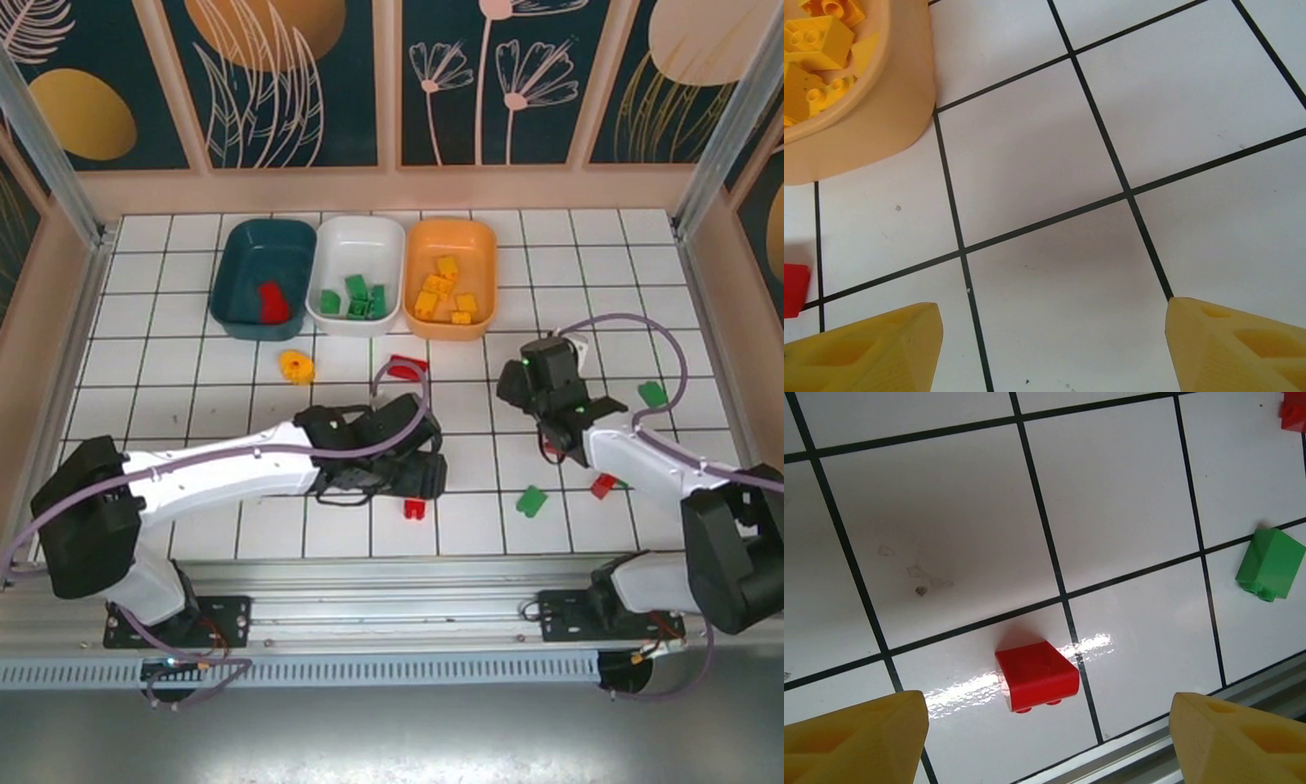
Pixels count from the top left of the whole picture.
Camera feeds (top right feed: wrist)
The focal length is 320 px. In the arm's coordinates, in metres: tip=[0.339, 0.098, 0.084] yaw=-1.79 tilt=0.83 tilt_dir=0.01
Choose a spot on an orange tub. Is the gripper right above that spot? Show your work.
Orange tub: pixel (866, 131)
Spot straight below the gripper: (1088, 315)
Gap right in the image ~ -0.110 m
Gap up in the image ~ 0.097 m
Image right, in the arm's axes = (cos(yaw), sin(yaw)) = (cos(-1.79), sin(-1.79)) = (-0.217, -0.976)
Image up, in the arm's axes = (-sin(yaw), cos(yaw)) = (0.976, -0.217)
Move = gap right * image right + gap up * image up = -0.110 * (-0.217, -0.976) + 0.097 * (0.976, -0.217) = (0.119, 0.086) m
Goal = tip + move = (0.339, 0.098) + (0.119, 0.086) = (0.458, 0.184) m
Length of the move = sqrt(0.119**2 + 0.086**2) = 0.147 m
Lined up (within 0.02 m)? 0.147 >= 0.02, so no
